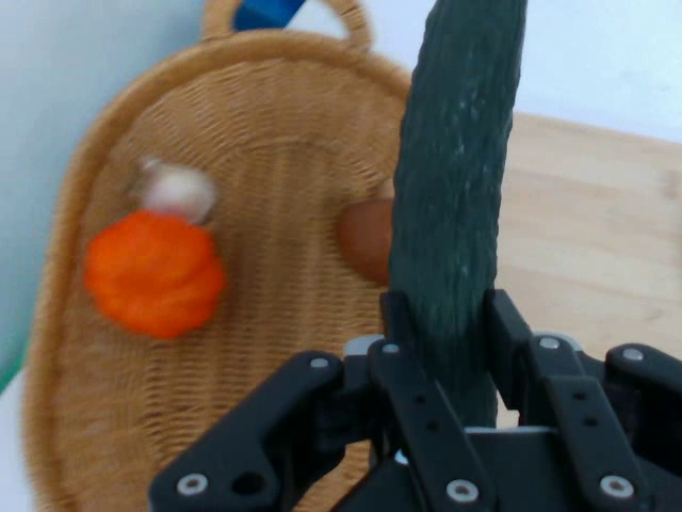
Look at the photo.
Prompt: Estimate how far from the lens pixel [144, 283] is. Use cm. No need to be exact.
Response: 39 cm.

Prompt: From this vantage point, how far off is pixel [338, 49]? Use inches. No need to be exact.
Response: 17 in.

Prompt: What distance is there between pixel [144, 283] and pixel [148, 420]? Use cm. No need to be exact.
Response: 10 cm.

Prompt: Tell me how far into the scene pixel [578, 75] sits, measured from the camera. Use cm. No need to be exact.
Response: 48 cm.

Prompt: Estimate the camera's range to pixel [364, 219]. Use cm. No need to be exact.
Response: 39 cm.

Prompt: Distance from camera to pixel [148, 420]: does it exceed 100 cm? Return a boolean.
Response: False

